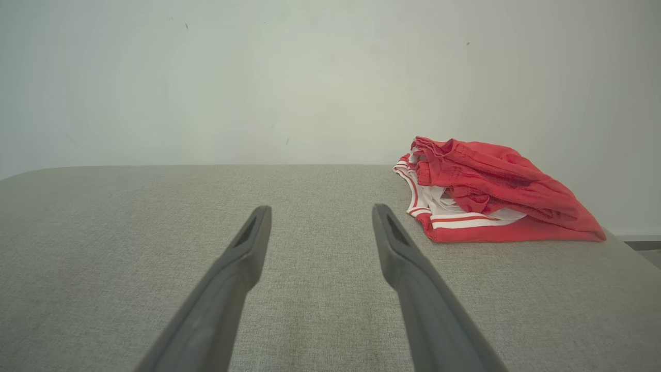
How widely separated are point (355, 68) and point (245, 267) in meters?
0.571

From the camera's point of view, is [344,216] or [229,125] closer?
[344,216]

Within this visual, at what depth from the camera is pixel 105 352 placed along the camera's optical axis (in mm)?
175

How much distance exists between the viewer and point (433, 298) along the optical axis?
70mm

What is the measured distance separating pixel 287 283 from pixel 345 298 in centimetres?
5.3

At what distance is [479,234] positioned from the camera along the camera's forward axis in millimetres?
271

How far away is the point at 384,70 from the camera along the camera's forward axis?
550mm

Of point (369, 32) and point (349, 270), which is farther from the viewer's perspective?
point (369, 32)

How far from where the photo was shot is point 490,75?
1.782 feet

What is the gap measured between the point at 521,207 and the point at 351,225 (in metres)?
0.189

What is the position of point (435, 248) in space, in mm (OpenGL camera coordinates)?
(110, -44, -266)

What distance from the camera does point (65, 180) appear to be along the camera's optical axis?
0.383m

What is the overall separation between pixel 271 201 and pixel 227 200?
0.058 meters

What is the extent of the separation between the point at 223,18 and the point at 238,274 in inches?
24.49

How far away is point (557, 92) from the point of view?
0.547 m

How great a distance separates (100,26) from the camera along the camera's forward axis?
1.701 ft

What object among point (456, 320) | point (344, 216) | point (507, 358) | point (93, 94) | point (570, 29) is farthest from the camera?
point (93, 94)

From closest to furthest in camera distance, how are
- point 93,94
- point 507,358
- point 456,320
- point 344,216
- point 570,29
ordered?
point 456,320
point 507,358
point 344,216
point 570,29
point 93,94

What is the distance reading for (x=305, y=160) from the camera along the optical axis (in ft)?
2.143

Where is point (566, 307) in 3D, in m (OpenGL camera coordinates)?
(0.202, -0.087, -0.210)

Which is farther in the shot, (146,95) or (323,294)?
(146,95)

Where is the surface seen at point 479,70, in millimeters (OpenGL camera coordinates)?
(321, 292, -540)

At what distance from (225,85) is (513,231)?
61.0 cm
